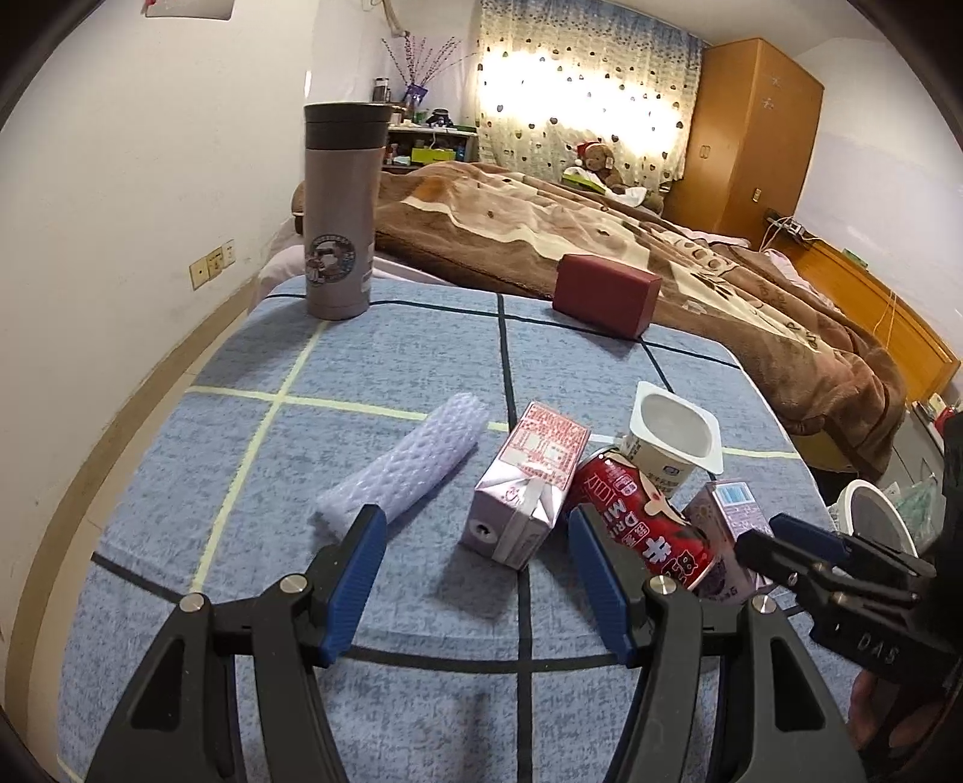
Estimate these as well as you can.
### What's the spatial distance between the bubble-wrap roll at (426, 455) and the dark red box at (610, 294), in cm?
Estimated: 26.4 centimetres.

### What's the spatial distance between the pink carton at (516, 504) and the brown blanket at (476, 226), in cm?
Estimated: 70.9 centimetres.

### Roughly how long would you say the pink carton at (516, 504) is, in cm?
I'd say 7.9 centimetres.

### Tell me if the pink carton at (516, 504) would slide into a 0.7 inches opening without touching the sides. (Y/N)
N

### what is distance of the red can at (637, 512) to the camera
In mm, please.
I'd estimate 156 millimetres.

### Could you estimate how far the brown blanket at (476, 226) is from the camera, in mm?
Approximately 707 millimetres.

